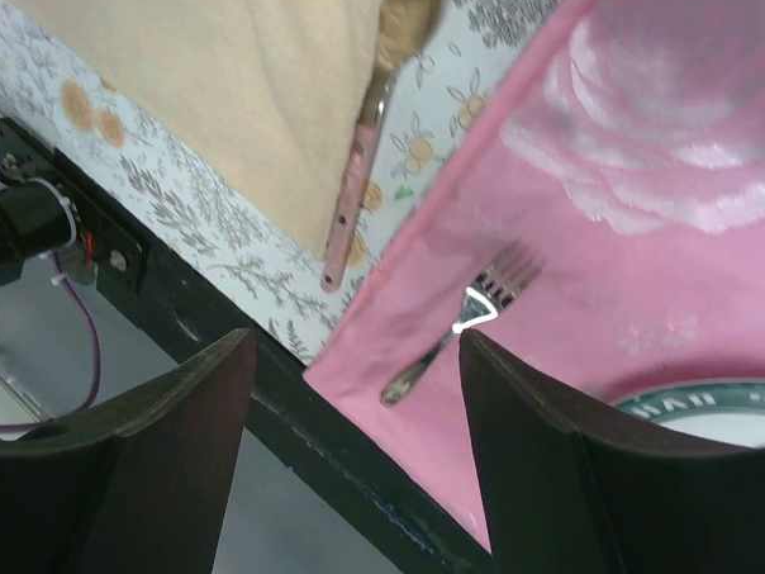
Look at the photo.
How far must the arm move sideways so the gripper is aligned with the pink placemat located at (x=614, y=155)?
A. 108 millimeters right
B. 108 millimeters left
A

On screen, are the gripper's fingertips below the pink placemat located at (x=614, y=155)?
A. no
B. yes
B

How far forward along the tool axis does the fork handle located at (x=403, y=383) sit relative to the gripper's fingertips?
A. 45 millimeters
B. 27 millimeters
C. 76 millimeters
C

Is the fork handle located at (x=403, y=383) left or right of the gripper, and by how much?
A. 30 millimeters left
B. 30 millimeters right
B

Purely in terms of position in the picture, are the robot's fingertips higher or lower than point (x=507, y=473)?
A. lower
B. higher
B

